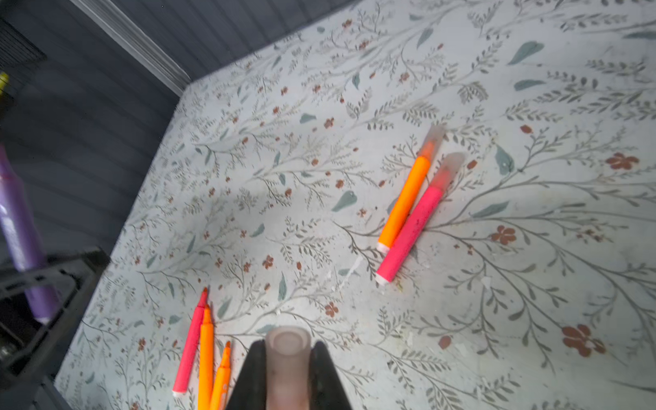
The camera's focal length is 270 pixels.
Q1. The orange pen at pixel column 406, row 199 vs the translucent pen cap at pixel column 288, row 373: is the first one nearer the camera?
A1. Nope.

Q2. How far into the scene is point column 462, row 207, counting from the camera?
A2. Somewhere near 0.268 m.

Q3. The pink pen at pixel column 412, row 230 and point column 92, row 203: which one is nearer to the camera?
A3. That would be the pink pen at pixel column 412, row 230.

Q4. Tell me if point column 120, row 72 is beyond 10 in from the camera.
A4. Yep.

